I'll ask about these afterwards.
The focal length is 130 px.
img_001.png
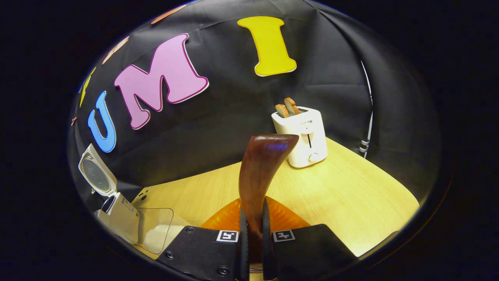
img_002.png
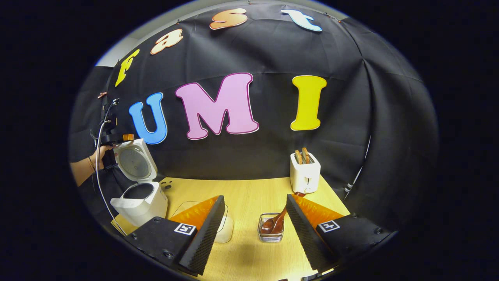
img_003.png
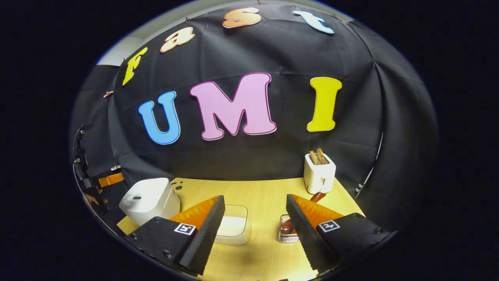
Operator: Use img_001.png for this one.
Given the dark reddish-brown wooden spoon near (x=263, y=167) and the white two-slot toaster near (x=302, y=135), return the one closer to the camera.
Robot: dark reddish-brown wooden spoon
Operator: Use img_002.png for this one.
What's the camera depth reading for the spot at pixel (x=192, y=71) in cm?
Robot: 43.3
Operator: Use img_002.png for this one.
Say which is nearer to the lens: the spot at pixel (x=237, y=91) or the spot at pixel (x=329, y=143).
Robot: spot at pixel (x=237, y=91)
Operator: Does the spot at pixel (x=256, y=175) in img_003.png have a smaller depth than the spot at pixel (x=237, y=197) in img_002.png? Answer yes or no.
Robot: no
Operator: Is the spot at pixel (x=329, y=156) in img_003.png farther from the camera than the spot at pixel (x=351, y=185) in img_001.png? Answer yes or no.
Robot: yes
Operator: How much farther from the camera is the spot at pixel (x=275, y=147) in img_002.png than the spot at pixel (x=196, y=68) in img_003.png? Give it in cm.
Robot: 19.1
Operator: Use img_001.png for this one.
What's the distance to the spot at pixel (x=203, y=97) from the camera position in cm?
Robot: 35.8
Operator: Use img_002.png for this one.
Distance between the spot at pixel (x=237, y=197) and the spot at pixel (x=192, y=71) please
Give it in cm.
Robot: 72.3
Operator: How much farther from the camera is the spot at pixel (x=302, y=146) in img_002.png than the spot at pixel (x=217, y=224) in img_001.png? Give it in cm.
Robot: 54.5
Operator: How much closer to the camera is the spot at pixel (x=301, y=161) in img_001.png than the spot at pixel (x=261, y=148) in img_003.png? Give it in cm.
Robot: 30.2
